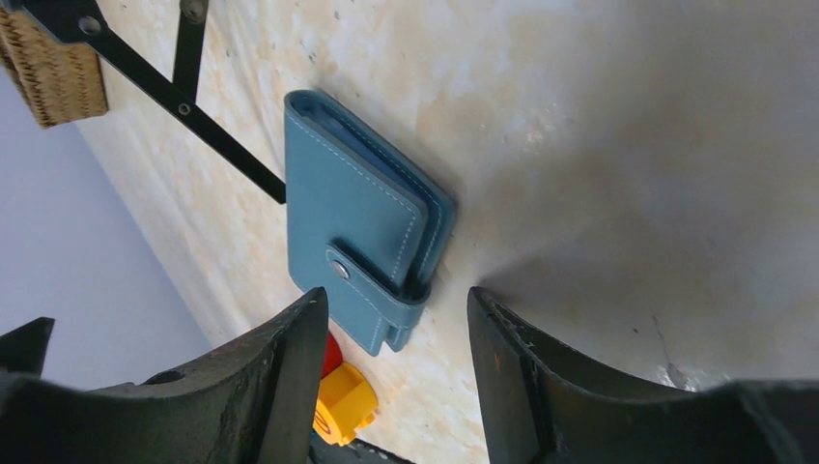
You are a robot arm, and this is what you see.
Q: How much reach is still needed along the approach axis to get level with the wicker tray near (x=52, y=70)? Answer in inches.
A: 10.9 in
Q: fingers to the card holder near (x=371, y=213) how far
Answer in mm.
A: 30 mm
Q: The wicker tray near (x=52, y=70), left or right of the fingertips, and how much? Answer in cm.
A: 32.0 cm to the left
